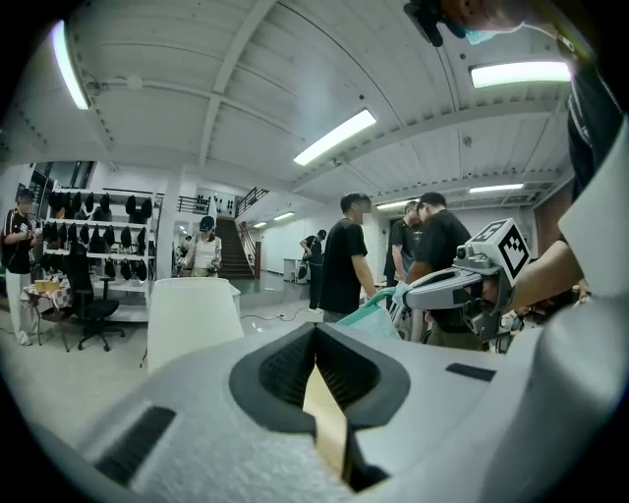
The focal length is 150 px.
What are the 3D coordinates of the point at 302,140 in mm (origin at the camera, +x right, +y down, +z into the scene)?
(-182, -1691, 2014)

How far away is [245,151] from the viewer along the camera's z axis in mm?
2191

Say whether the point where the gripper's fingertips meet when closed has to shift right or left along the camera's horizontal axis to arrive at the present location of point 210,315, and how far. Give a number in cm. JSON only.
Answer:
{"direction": "left", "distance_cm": 18.0}

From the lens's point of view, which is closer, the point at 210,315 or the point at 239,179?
the point at 210,315

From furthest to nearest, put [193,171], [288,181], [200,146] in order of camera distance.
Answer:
[288,181] > [193,171] > [200,146]

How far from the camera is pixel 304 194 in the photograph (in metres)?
3.719

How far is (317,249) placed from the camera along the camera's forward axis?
125.06 inches

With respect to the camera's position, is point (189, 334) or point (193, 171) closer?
point (189, 334)

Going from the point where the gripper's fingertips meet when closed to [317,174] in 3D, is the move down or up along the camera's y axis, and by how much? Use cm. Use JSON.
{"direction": "up", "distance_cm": 154.7}

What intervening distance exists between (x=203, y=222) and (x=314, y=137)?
1964 millimetres

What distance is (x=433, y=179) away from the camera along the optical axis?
8.549 ft

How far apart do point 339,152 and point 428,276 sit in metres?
2.700

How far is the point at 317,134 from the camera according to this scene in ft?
6.111

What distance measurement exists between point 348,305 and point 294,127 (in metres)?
2.286

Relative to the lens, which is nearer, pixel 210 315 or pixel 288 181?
pixel 210 315

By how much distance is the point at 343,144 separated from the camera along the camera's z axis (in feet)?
6.796

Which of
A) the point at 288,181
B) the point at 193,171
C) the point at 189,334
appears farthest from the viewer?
the point at 288,181

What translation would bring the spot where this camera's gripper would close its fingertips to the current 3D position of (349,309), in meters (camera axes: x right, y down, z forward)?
(0.225, 0.348, 0.809)

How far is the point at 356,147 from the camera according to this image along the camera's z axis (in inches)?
82.47

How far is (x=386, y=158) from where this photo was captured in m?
2.252

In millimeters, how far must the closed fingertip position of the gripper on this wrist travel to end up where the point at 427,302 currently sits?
141

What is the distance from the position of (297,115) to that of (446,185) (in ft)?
11.319

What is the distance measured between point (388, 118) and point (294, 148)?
151.4cm

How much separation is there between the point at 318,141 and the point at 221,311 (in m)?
1.951

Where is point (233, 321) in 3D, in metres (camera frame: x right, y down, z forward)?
(-0.155, 0.141, 0.249)

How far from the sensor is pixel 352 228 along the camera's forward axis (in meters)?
0.904

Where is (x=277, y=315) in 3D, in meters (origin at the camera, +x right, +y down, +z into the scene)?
(-0.708, 1.311, 2.713)
